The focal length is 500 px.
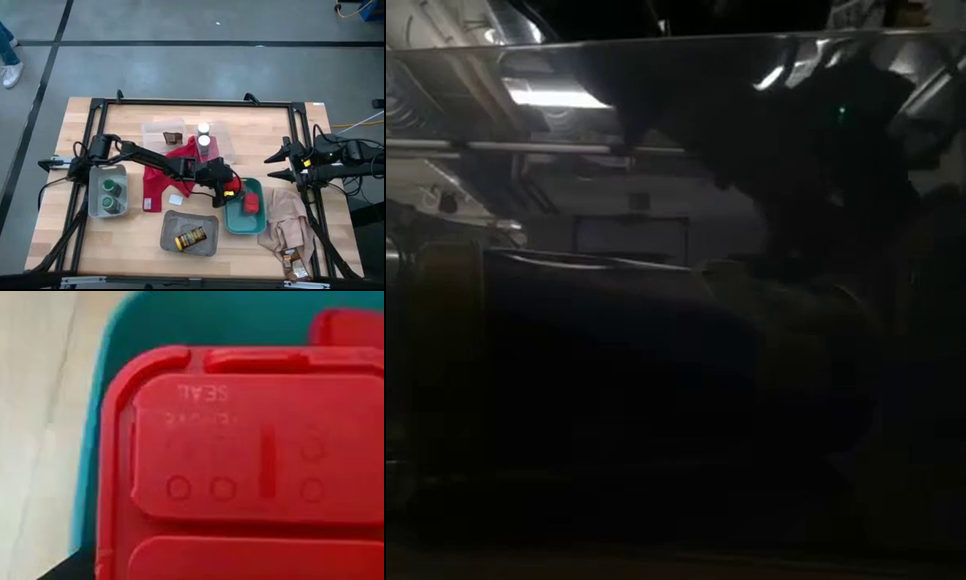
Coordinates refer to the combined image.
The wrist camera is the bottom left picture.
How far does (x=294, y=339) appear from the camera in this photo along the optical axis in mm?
180

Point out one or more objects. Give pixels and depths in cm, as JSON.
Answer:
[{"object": "held red tin", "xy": [267, 547], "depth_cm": 6.4}, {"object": "teal plastic tray", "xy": [262, 313], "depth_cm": 17.5}]

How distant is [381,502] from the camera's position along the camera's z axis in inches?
2.51

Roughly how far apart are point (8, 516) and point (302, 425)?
0.530 feet

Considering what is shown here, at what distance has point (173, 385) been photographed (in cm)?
6.8

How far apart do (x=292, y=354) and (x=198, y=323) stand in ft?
0.351

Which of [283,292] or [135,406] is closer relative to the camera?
[135,406]

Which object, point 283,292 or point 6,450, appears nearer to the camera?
point 283,292

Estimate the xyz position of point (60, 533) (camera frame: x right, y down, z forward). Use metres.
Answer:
(-0.053, 0.039, 0.195)

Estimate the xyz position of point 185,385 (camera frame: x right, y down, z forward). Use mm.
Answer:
(-1, -7, 68)

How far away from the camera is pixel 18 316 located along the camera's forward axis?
267 mm

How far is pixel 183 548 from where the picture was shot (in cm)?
6.4

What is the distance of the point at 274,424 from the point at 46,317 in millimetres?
230

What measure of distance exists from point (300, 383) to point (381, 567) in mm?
26

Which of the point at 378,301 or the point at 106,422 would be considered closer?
the point at 106,422

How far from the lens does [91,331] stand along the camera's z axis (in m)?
0.266

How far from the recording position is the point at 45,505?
20.2cm

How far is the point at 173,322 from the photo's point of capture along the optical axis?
16.9 centimetres
